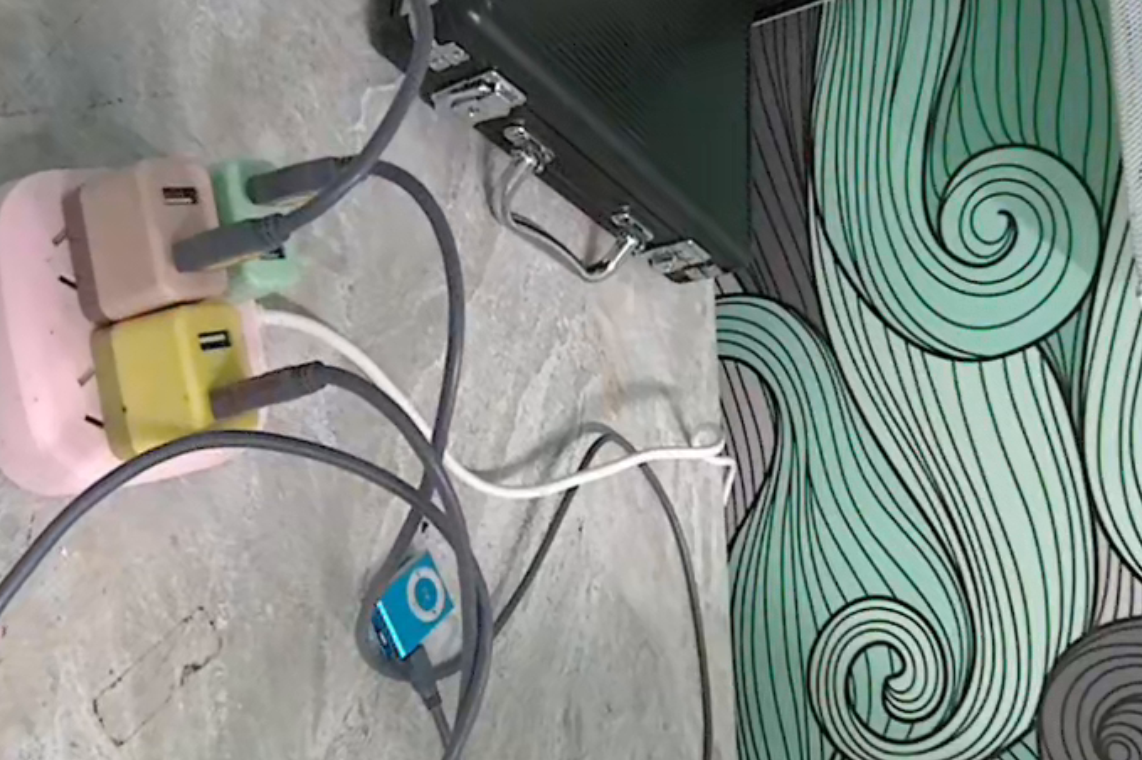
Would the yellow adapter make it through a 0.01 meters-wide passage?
no
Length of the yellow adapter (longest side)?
I'd say 0.050 meters.
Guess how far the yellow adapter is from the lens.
I'd estimate 0.341 meters.
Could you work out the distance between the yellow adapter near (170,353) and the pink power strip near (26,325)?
Roughly 0.047 meters.
